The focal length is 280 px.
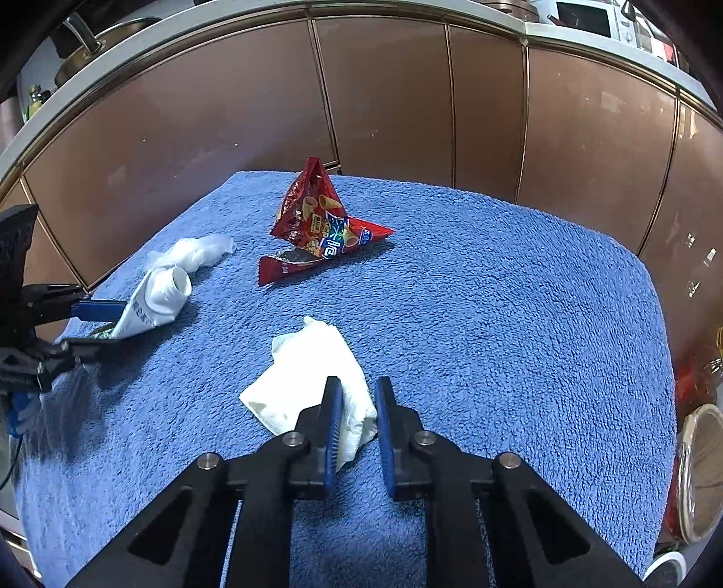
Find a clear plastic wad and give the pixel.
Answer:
[194,253]

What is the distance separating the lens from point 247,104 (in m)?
0.333

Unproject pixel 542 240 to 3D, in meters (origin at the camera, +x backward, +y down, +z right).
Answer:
(-0.185, -0.060, 0.151)

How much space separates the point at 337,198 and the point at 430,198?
11.3cm

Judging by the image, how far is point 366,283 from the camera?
0.181 meters

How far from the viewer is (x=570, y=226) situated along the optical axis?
19.2cm

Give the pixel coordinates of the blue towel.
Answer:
(520, 317)

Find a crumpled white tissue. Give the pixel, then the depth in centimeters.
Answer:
(307, 380), 12.9 centimeters

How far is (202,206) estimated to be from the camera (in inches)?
13.78

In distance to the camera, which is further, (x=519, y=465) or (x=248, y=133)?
(x=248, y=133)

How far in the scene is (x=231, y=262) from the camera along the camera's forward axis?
226 millimetres

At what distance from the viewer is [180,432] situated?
0.417ft

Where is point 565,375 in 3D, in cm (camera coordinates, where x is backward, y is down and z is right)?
(-11.6, 3.2, 11.2)

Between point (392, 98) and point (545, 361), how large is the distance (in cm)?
53.8

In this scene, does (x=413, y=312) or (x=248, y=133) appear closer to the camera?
(x=413, y=312)

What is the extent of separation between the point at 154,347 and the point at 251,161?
0.372 m

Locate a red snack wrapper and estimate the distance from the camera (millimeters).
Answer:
[316,226], 186 millimeters

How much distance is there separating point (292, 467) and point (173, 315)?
17.0 centimetres

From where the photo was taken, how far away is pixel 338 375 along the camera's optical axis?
0.128 m

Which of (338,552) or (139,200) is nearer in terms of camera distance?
(338,552)

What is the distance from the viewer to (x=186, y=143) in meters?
0.328
